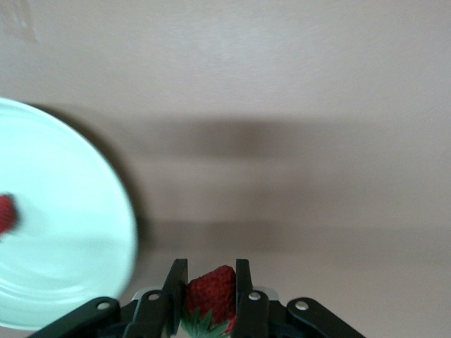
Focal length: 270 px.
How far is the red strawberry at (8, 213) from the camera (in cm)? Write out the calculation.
True size: about 2.9 cm
Opposite edges: (8, 195), (8, 229)
Apparent size = 229 - 195 = 34 px
Distance = focal length * true size / apparent size = 270 * 2.9 / 34 = 23.0 cm
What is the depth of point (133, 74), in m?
0.20
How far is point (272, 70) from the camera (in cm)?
19.4
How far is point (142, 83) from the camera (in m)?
0.20
